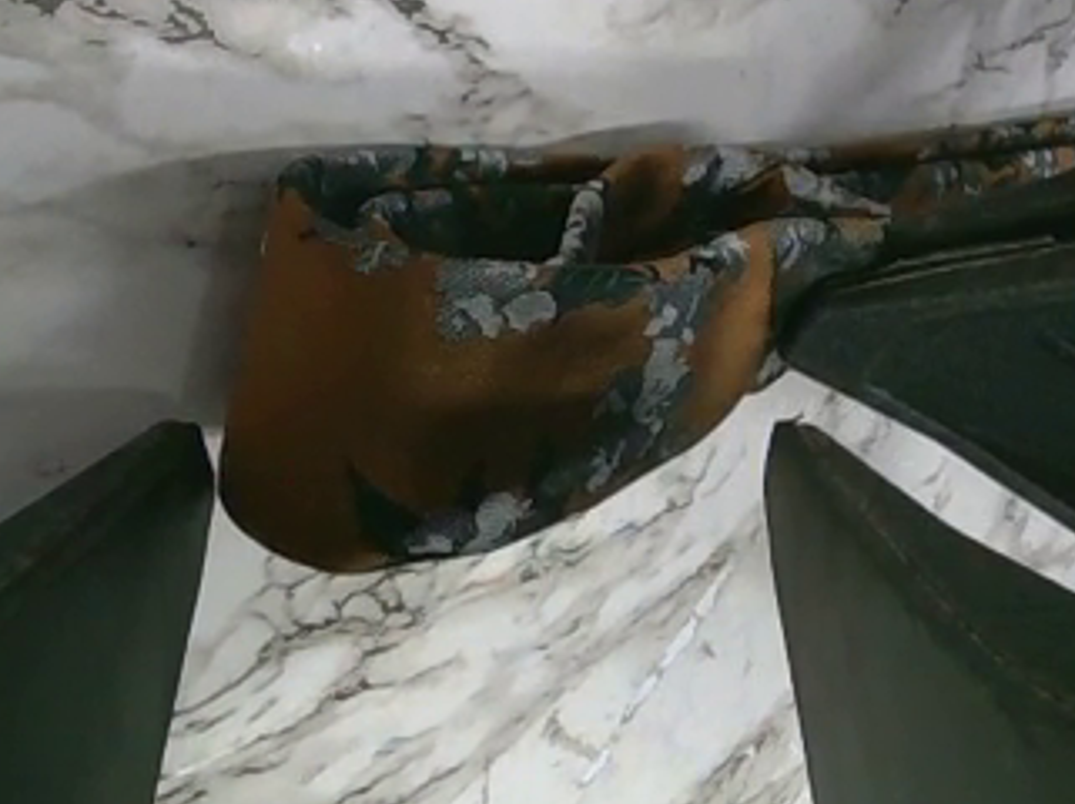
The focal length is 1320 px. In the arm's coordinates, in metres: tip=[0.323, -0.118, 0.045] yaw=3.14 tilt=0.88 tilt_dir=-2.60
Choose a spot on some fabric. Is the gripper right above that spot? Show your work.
Fabric: at (487, 336)
Spot straight below the gripper: (487, 453)
Gap right in the picture ≈ -0.001 m
Gap up in the picture ≈ 0.017 m
Picture right, in the arm's axes = (cos(yaw), sin(yaw)) = (cos(3.14), sin(3.14)) = (-1.000, 0.002)
Picture up, in the arm's axes = (-sin(yaw), cos(yaw)) = (-0.002, -1.000)
Move = gap right * picture right + gap up * picture up = -0.001 * (-1.000, 0.002) + 0.017 * (-0.002, -1.000) = (0.001, -0.017) m
Target = tip + move = (0.323, -0.118) + (0.001, -0.017) = (0.324, -0.135) m
Distance to move = sqrt(0.001^2 + (-0.017)^2) = 0.017 m
Lined up (within 0.02 m)? 0.017 < 0.02, so yes
